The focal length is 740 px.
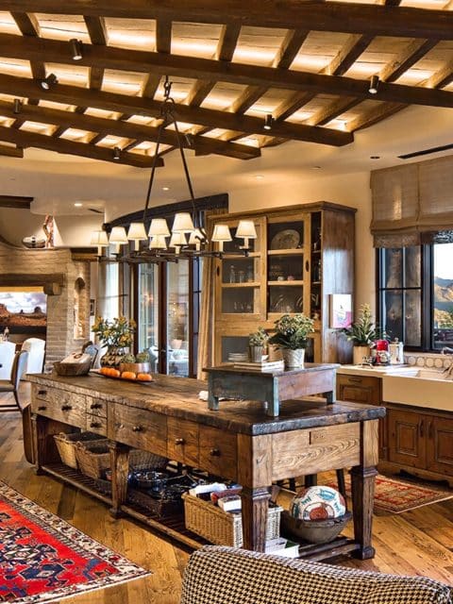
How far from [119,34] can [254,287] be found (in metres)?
3.42

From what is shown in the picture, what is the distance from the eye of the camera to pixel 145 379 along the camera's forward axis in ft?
16.9

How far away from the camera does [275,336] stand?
152 inches

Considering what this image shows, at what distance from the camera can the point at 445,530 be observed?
450cm

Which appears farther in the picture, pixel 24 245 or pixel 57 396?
pixel 24 245

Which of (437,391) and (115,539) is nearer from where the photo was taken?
(115,539)

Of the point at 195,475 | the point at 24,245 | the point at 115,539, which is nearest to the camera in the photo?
the point at 115,539

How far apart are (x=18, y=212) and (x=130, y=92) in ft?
31.2

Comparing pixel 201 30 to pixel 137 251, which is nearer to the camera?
pixel 201 30

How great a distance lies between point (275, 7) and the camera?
3371 mm

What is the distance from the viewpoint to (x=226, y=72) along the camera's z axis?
173 inches

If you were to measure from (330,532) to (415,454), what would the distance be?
2108 millimetres

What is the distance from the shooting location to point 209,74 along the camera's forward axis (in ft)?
14.4

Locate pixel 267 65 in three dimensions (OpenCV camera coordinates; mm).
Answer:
(251, -1446, 4555)

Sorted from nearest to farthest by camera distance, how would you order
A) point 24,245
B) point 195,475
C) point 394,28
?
point 394,28, point 195,475, point 24,245

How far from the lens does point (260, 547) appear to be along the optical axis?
3.45 metres

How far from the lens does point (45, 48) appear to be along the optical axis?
4113 mm

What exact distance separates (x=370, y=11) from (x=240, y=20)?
1.98 ft

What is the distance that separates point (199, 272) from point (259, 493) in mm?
5311

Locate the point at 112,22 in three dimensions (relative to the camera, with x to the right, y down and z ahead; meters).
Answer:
(-0.61, -1.51, 4.01)

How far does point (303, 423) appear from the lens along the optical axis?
3594mm

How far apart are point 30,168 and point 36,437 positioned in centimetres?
281

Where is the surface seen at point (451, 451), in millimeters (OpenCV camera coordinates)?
(1646, 1094, 5445)
